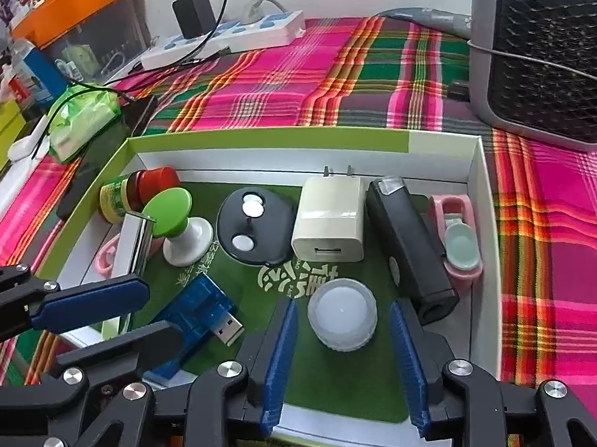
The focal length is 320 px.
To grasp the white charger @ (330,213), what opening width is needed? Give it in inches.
1.2 in, roughly.
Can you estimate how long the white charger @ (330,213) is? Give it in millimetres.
I'd say 43 mm.
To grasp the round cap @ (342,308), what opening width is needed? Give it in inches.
About 1.0 in.
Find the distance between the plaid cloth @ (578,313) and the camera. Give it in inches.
About 4.8 in from the camera.
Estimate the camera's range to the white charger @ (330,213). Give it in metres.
I'd estimate 0.148 m.
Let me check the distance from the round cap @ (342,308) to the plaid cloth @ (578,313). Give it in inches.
Approximately 4.5 in.
